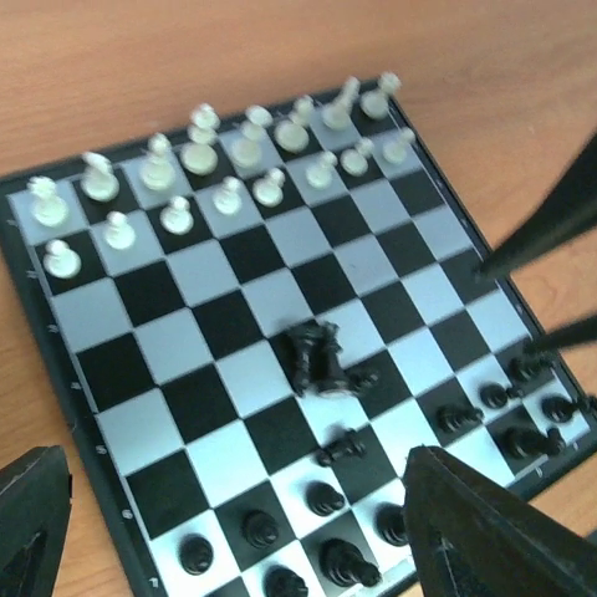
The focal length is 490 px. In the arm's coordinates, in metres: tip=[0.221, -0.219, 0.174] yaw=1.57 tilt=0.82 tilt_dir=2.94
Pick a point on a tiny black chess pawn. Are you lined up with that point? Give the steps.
Tiny black chess pawn: at (557, 409)
Spot straight below the gripper: (172, 481)
Gap right in the image ≈ 0.218 m
Gap up in the image ≈ 0.039 m
Image right, in the arm's axes = (cos(yaw), sin(yaw)) = (cos(1.57), sin(1.57)) = (0.001, 1.000)
Image up, in the arm's axes = (-sin(yaw), cos(yaw)) = (-1.000, 0.001)
Move = gap right × image right + gap up × image up = 0.218 × (0.001, 1.000) + 0.039 × (-1.000, 0.001) = (-0.039, 0.218) m
New position = tip + move = (0.221, -0.219) + (-0.039, 0.218) = (0.182, -0.001) m
Length of the move = √((-0.039)² + 0.218²) = 0.221 m
Lined up (within 0.02 m)? 0.221 ≥ 0.02, so no
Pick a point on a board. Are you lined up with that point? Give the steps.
Board: at (166, 347)
Spot straight below the gripper: (172, 481)
Gap right in the image ≈ -0.006 m
Gap up in the image ≈ 0.066 m
Image right, in the arm's axes = (cos(yaw), sin(yaw)) = (cos(1.57), sin(1.57)) = (0.001, 1.000)
Image up, in the arm's axes = (-sin(yaw), cos(yaw)) = (-1.000, 0.001)
Move = gap right × image right + gap up × image up = -0.006 × (0.001, 1.000) + 0.066 × (-1.000, 0.001) = (-0.066, -0.006) m
New position = tip + move = (0.221, -0.219) + (-0.066, -0.006) = (0.155, -0.225) m
Length of the move = √((-0.066)² + (-0.006)²) = 0.066 m
Lined up (within 0.02 m)? 0.066 ≥ 0.02, so no
